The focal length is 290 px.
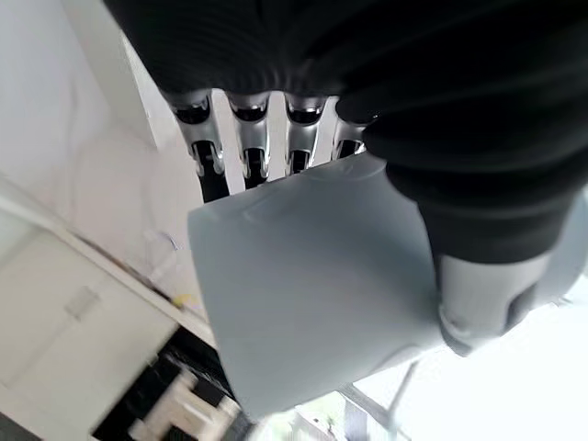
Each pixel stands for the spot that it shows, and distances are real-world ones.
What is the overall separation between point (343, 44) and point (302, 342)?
0.079 metres

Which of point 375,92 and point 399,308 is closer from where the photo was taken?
point 375,92

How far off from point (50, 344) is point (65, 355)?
0.263ft

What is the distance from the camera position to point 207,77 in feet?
0.267

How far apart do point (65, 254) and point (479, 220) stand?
68.02 inches

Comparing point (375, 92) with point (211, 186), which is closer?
point (375, 92)

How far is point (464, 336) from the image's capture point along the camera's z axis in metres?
0.089

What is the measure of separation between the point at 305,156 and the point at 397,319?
87 mm

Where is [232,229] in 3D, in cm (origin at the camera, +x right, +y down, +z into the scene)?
(-2.3, -0.2, 10.0)

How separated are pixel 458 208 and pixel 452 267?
2.0 cm

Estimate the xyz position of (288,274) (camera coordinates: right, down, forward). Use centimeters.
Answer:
(-0.4, 1.2, 9.3)

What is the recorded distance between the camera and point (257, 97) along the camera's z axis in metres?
0.104

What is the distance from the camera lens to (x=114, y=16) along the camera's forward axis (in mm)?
65

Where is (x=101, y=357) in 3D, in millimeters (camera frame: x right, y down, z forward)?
(-921, 565, 1329)

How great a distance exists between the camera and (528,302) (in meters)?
0.077

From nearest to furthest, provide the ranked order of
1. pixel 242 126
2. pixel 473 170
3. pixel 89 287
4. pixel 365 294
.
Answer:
pixel 473 170 → pixel 365 294 → pixel 242 126 → pixel 89 287

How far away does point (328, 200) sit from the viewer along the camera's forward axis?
10.5 cm

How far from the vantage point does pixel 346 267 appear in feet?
0.314

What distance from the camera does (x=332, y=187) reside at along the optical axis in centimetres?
10.8

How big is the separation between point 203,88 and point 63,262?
1.679 meters

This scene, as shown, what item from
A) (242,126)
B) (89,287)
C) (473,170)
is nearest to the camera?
(473,170)

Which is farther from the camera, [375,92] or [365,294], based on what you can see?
[365,294]

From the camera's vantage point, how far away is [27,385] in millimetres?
1223
